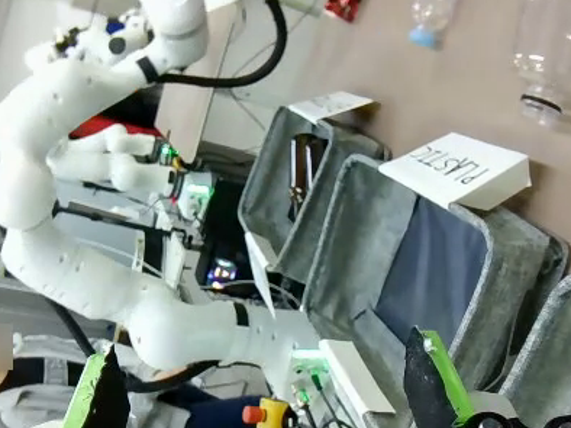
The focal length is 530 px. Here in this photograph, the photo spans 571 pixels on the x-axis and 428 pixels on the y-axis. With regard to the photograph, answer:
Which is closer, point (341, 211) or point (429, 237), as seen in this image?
point (429, 237)

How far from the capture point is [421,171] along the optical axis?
0.505m

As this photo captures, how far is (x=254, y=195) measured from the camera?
0.968m

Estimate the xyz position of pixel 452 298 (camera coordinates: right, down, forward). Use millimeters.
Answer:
(177, 87, 534)

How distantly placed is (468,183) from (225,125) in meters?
2.019

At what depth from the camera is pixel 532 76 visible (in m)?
0.458

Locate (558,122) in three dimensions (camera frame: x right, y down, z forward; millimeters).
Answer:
(264, -89, 460)

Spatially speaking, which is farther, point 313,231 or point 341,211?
point 313,231

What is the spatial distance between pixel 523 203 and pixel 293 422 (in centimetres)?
75.1

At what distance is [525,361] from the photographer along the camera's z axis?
331 millimetres

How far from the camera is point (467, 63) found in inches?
23.62

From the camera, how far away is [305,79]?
106.1cm

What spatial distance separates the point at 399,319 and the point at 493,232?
0.239 metres

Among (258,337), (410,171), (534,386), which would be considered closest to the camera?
(534,386)

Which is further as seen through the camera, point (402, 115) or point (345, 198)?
point (402, 115)

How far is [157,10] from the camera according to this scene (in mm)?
833

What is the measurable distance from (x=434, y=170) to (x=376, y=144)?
22.9 cm

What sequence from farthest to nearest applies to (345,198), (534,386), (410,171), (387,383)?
(345,198), (387,383), (410,171), (534,386)

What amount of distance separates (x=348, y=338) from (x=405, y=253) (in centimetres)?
12.5

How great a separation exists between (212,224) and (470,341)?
5.690 ft

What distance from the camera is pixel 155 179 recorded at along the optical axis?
203.6cm

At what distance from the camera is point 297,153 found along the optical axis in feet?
2.853

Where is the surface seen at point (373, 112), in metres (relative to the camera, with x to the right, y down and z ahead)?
(0.134, -0.153, 0.786)
